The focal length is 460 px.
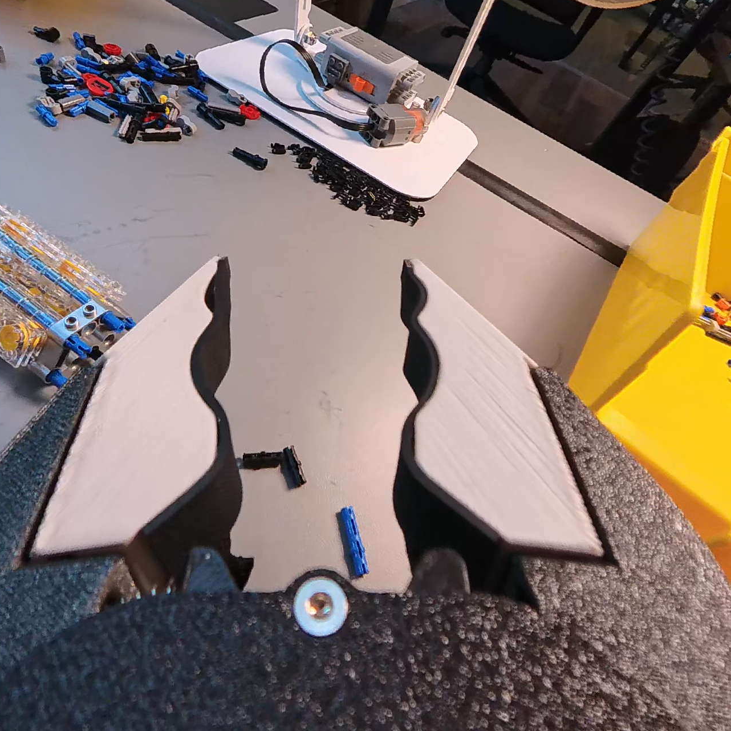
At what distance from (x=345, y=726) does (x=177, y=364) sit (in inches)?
2.56

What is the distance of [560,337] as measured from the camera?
305 millimetres

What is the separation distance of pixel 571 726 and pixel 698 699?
0.02 meters

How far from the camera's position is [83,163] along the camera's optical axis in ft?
0.78

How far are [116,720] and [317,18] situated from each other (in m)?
0.60

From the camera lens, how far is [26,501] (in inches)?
2.56

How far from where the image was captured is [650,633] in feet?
0.20

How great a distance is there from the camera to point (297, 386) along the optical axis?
214 millimetres

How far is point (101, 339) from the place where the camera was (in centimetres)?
17.8

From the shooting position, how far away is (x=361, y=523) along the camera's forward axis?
0.19 m

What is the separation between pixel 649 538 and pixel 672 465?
148 millimetres

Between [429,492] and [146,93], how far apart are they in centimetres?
32.6

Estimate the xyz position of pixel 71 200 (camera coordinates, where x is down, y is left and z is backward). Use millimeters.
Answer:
(-88, 157, -220)

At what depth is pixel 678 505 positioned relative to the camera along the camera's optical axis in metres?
0.20

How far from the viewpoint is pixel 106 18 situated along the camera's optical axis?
0.32m

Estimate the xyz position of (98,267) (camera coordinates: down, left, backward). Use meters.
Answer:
(-0.048, 0.130, -0.206)

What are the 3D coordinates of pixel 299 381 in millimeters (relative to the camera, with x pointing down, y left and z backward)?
(6, 33, -216)
